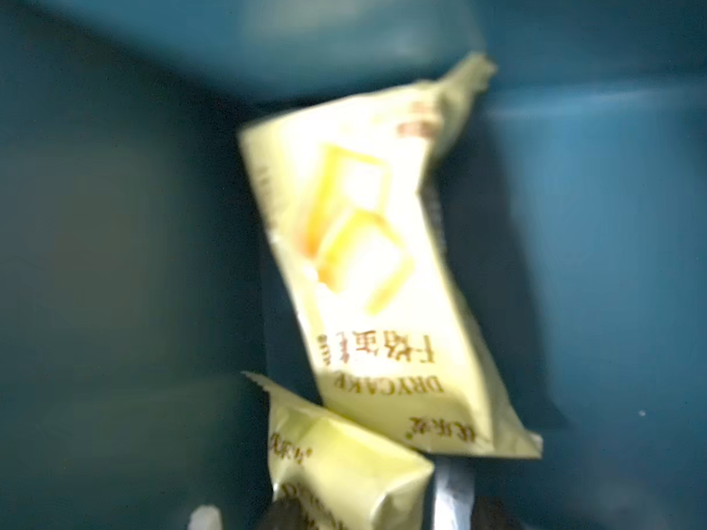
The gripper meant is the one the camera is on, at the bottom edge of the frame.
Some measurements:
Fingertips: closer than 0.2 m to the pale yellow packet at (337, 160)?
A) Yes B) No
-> A
